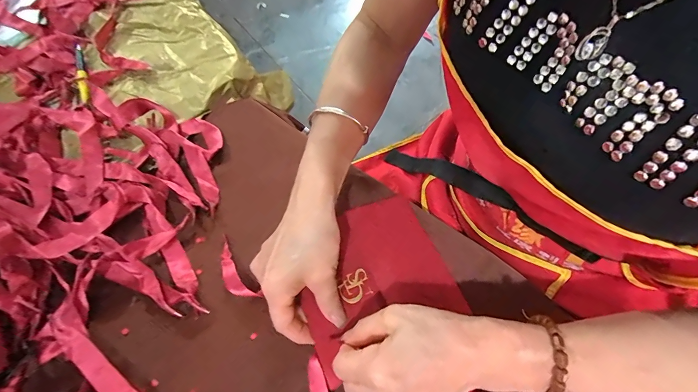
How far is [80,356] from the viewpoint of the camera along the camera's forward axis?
305 mm

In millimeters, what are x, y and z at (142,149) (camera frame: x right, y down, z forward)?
(-242, -55, 405)

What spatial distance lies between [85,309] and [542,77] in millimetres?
418

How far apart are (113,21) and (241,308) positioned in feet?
1.495

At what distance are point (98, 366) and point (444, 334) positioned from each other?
0.979 ft

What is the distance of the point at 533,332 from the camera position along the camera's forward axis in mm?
230

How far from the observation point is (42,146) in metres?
0.396

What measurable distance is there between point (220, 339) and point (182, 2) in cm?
46.9

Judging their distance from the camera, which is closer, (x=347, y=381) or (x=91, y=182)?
(x=347, y=381)

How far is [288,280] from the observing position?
26.3cm

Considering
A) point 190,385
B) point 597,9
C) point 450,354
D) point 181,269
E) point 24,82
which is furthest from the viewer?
point 24,82

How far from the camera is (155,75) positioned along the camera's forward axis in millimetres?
458

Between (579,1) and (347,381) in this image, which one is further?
(347,381)

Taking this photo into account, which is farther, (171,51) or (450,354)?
(171,51)

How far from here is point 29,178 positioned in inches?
14.65

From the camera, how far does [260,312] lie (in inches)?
12.79

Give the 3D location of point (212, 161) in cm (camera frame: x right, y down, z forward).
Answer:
(-15.7, -3.9, 39.6)

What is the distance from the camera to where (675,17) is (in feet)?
0.448

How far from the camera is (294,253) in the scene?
264 mm

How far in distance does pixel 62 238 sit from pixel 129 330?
0.116 meters

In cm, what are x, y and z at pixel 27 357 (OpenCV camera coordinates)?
(-30.3, 15.2, 32.6)

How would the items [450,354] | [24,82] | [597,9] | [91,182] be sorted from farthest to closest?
[24,82] → [91,182] → [450,354] → [597,9]

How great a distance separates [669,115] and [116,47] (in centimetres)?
59.2
